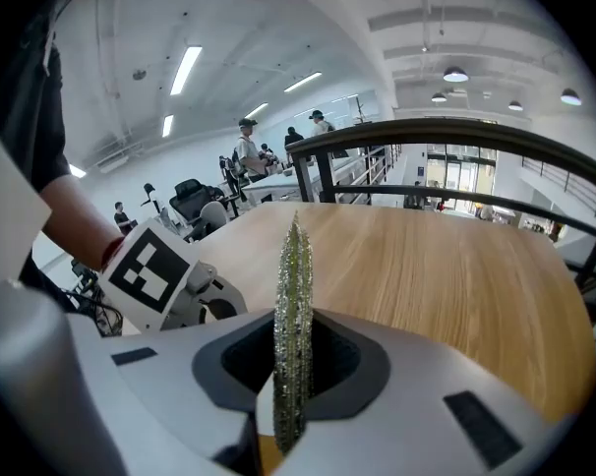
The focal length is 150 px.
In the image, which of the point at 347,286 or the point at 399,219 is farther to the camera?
the point at 399,219

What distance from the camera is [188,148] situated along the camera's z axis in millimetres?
3766

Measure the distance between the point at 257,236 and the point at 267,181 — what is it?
1.272 m

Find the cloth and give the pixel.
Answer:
(295, 267)

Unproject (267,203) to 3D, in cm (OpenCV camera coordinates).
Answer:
(-18.1, -20.4, 83.9)

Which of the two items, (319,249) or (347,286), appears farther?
(319,249)

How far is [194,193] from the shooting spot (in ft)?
4.907

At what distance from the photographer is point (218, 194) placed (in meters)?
3.756

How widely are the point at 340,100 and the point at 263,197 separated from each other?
4490 mm

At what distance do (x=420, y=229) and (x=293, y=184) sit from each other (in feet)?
3.238

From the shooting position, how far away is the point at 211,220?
117.5 centimetres

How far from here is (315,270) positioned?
32.6cm

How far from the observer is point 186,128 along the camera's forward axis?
3.424 meters

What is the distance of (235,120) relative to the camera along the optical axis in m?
4.528

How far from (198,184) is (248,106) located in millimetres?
5329

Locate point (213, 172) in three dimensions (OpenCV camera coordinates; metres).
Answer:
(-3.025, -2.357, 4.633)

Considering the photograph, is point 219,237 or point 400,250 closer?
point 400,250

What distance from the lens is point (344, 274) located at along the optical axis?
0.965 feet
